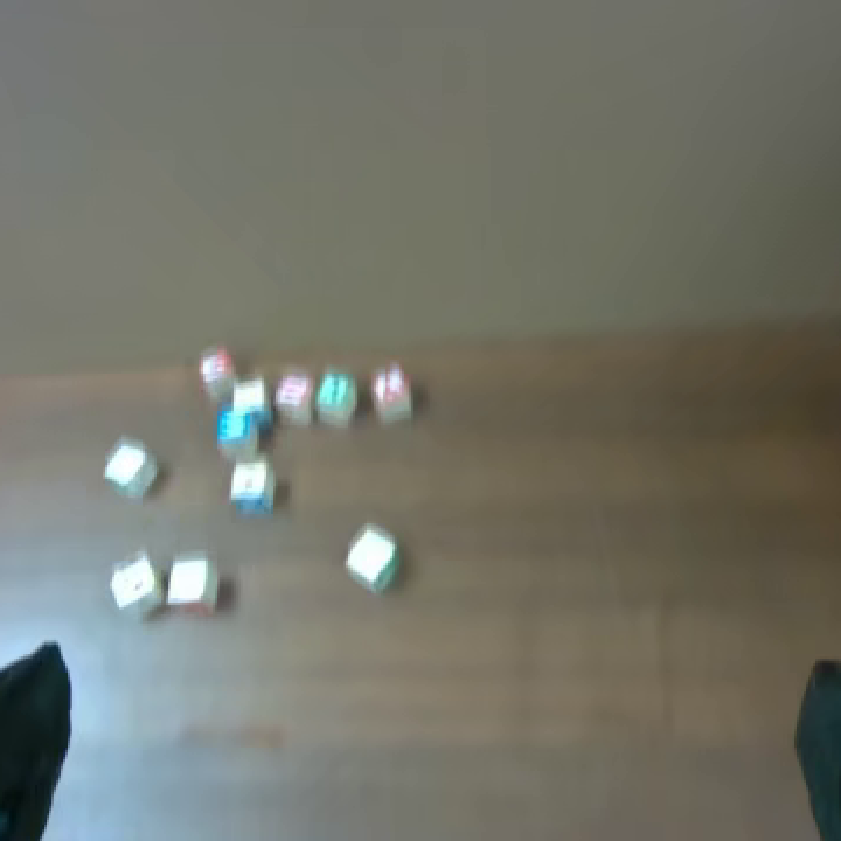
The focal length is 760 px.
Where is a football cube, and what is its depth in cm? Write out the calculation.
Pixel: (195, 575)
Edge pixels: (189, 611), (198, 554)
Size in the image = √((198 − 189)² + (611 − 554)²) = 58 px
Real size ≈ 4.7 cm
Depth = focal length × real size / size in the image = 760 × 4.7 / 58 = 61.6 cm
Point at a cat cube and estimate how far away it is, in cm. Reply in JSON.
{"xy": [131, 466], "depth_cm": 69.9}
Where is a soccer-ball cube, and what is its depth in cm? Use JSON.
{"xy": [251, 489], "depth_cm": 67.1}
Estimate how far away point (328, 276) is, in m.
0.712
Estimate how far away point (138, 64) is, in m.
0.543
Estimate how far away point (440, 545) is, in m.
0.654
